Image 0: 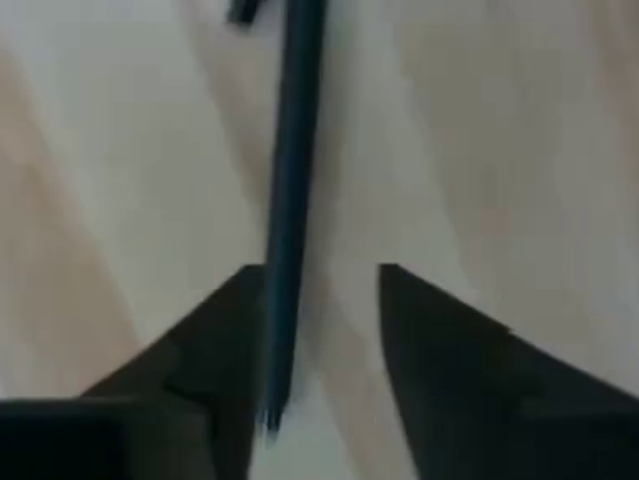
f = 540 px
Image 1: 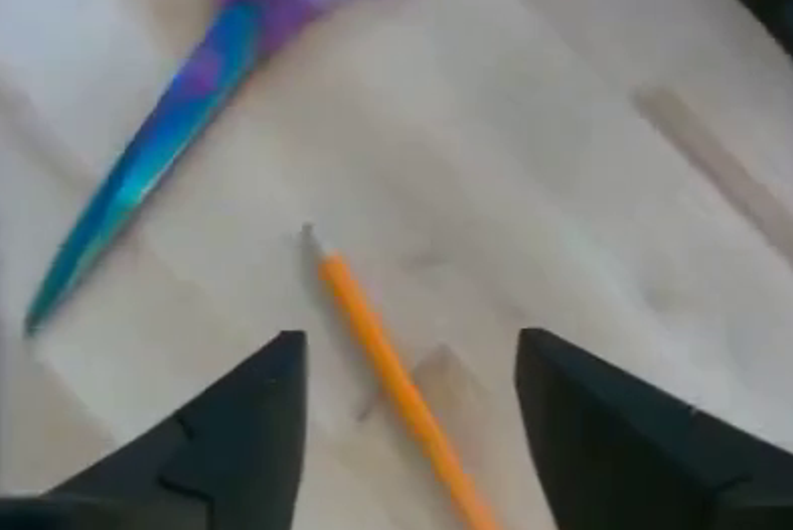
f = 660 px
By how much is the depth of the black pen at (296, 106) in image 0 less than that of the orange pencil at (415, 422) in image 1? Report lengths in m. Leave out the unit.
0.053
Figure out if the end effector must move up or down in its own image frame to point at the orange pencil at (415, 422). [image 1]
down
